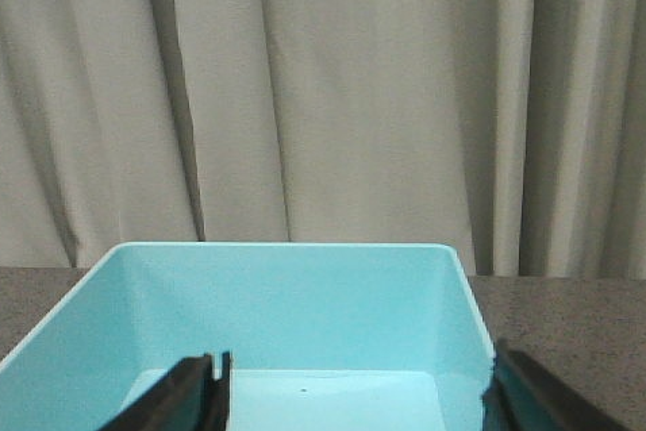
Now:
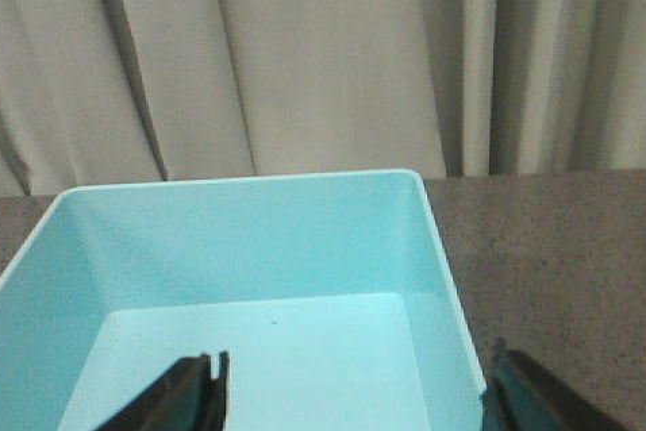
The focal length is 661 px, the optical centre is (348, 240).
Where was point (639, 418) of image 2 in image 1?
out of view
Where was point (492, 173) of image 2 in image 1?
[522, 274]
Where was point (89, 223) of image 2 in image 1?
[135, 278]
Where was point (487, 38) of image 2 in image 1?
[520, 144]
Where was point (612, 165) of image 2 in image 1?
[641, 275]
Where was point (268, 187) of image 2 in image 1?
[308, 254]
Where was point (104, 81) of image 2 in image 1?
[161, 162]
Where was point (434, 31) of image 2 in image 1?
[470, 136]
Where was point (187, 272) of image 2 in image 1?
[221, 335]
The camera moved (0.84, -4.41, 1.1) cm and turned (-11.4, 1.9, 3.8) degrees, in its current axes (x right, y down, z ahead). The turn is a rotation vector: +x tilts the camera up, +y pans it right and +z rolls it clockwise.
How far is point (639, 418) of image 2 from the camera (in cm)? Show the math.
Match in image 1: out of view, so can't triangulate
Depth ~ 38.8 cm
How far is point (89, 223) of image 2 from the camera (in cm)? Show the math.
Match in image 1: (135, 278)
Lens distortion: small
Without the rotation = (135, 278) rotated by (11.4, -1.9, -3.8) degrees = (108, 161)
Parallax in y = 161 - 223 = -62 px
Pixels from centre = 161 - 240 = -79 px
Depth = (focal length * move down - pixels from centre * move ahead) / parallax = (661 * (-4.41) - (-79) * 1.1) / (-62) = (-2915.01 - (-86.9)) / (-62) = -2828.11 / (-62) = 45.6 cm
